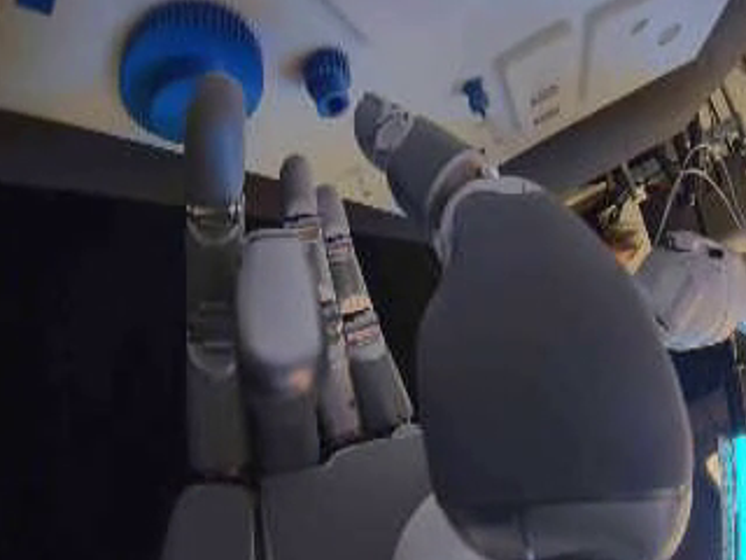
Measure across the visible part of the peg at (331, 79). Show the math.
Actual size ≈ 2.1 cm
Opposite edges: (307, 92), (349, 71)
Apparent size = √((349 - 307)² + (92 - 71)²) = 47 px
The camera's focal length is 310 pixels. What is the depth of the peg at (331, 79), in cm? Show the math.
Depth = focal length · actual size / apparent size = 310 · 2.1 / 47 = 13.9 cm
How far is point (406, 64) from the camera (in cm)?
15.8
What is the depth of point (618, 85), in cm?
24.9
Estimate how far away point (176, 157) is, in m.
0.160
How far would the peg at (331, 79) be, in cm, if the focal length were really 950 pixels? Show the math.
Depth = focal length · actual size / apparent size = 950 · 2.1 / 47 = 42.4 cm
